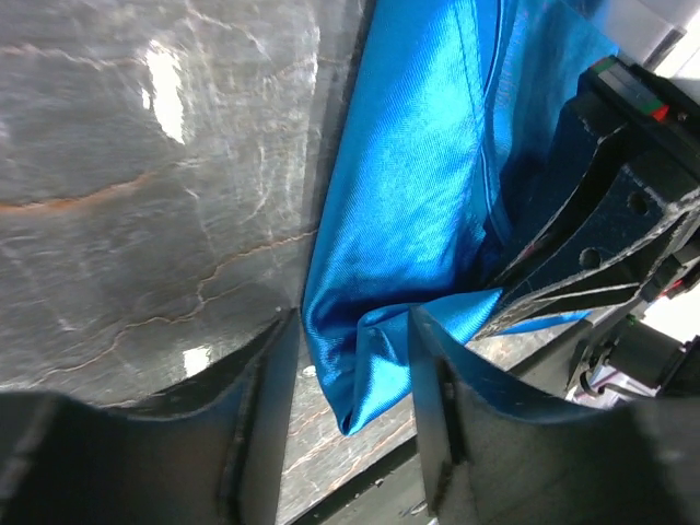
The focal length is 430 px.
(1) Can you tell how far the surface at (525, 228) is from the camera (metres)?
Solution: Around 0.184 metres.
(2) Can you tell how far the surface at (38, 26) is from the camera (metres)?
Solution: Around 0.077 metres.
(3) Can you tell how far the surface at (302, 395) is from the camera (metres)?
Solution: Around 0.109 metres.
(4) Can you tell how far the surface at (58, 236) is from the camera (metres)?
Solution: Around 0.094 metres.
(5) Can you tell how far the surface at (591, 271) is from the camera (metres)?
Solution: Around 0.163 metres.
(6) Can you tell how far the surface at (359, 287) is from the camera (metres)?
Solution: Around 0.162 metres.
